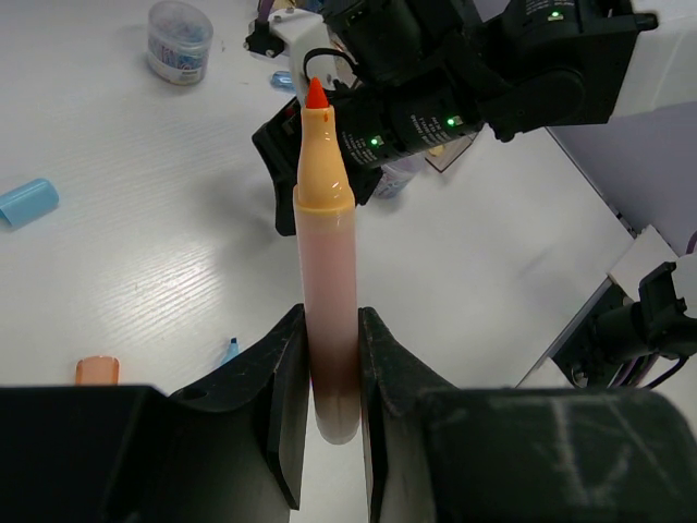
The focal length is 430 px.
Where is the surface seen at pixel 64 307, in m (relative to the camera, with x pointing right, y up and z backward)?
(-0.214, -0.030, -0.314)

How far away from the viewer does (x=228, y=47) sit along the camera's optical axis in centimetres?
48.9

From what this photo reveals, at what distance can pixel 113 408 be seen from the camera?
0.034m

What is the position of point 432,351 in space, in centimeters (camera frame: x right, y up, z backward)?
(8.3, -8.6, -43.6)

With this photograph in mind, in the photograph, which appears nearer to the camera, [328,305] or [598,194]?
[328,305]

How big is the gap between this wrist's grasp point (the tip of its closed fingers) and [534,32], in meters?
0.192

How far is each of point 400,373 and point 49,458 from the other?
0.209 ft

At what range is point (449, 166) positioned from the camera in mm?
549

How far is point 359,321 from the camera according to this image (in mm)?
122

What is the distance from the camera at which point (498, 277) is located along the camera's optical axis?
0.520 metres

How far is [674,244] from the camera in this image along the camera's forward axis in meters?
0.701

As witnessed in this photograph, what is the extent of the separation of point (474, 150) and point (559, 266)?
0.652ft

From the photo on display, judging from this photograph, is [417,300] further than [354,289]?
Yes

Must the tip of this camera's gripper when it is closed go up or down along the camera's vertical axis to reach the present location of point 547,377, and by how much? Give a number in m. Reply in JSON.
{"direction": "down", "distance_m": 0.109}

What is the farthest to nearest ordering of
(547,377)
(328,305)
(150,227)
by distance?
(547,377) > (150,227) > (328,305)

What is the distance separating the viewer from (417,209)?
50.9 cm

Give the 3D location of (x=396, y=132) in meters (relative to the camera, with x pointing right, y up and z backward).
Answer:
(0.031, 0.092, -0.289)

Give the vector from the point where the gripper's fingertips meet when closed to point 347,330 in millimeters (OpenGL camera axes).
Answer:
(5, 0, 37)

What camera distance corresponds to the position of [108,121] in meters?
0.390

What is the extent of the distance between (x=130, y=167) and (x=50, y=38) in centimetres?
15.5

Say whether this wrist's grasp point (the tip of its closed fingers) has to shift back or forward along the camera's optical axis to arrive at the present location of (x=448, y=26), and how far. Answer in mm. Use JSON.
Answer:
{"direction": "forward", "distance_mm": 83}

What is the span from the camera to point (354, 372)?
0.087 meters

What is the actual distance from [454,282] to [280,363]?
0.417m

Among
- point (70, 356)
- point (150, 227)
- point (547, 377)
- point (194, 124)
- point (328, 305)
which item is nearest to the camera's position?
point (328, 305)

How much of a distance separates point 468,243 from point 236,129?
0.980ft

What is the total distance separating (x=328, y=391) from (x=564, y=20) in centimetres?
23.0
